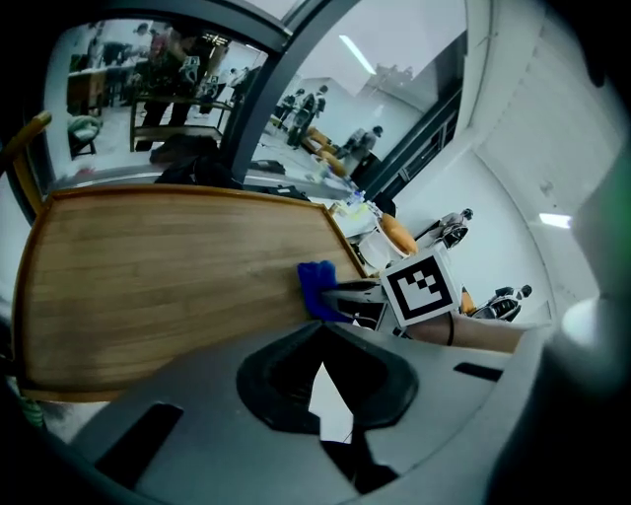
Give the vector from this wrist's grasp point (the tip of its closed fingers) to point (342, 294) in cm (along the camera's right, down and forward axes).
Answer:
(2.6, 1.1, 9.9)

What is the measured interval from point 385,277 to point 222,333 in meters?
0.20

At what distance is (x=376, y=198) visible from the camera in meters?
2.01

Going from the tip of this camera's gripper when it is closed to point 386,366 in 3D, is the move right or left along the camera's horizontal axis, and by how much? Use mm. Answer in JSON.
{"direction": "right", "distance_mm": 21}

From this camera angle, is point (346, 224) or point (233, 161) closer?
point (233, 161)

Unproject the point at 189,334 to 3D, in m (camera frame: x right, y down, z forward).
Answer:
(-0.151, 0.099, 0.127)

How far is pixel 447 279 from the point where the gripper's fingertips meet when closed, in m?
0.12

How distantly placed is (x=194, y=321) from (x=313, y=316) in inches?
6.87

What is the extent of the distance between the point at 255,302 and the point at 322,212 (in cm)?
32.0

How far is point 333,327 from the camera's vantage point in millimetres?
94

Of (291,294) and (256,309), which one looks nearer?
(256,309)

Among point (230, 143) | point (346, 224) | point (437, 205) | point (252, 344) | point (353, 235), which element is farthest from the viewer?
point (437, 205)

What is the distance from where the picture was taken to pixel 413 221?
2525mm

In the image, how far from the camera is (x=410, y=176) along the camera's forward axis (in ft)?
6.82

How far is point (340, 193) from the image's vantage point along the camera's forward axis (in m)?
1.44

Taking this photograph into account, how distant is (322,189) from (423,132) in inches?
55.52

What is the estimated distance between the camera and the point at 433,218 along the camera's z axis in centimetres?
236.1

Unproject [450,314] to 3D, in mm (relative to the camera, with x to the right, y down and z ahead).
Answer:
(136, 67, 118)

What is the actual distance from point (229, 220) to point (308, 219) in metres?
0.19

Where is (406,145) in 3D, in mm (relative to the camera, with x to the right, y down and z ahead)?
(1011, -1215, 1364)

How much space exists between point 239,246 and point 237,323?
0.12 metres

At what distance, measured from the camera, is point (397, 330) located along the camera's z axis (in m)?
0.14

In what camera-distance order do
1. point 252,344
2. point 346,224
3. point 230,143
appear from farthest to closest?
point 346,224 → point 230,143 → point 252,344

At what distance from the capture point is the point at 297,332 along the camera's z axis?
84 millimetres

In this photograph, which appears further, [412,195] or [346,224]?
[412,195]

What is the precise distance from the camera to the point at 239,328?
166 millimetres

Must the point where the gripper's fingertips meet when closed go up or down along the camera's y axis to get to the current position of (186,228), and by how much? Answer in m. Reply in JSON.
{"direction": "up", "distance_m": 0.087}
